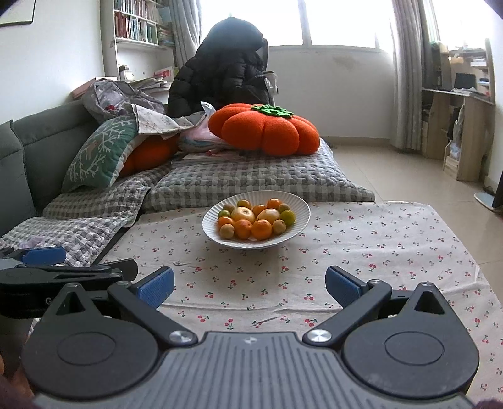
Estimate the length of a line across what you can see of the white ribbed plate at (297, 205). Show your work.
Actual span ~ 21.0 cm
Edge pixels: (202, 225), (310, 214)
Apparent span = sqrt((310 - 202)**2 + (225 - 214)**2) = 109 px
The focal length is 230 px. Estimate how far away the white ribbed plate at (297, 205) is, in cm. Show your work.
Depth = focal length * actual span / apparent span = 230 * 21.0 / 109 = 44.3 cm
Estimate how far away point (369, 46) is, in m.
1.76
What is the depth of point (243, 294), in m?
0.34
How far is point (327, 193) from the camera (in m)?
0.55
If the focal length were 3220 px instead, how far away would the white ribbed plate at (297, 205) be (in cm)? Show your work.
Depth = focal length * actual span / apparent span = 3220 * 21.0 / 109 = 620.4 cm
